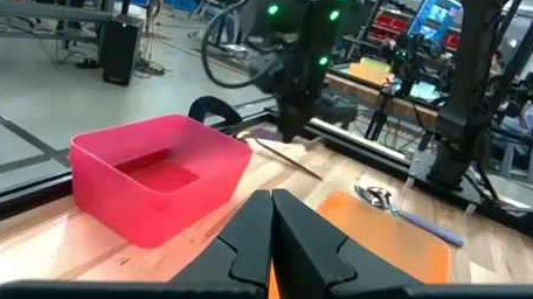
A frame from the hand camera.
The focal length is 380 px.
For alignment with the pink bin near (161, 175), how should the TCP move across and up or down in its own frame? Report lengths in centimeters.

It's 10.9 centimeters to the left and 14.6 centimeters down.

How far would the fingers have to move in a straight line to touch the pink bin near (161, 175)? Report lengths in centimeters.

It measures 38.1 centimeters.

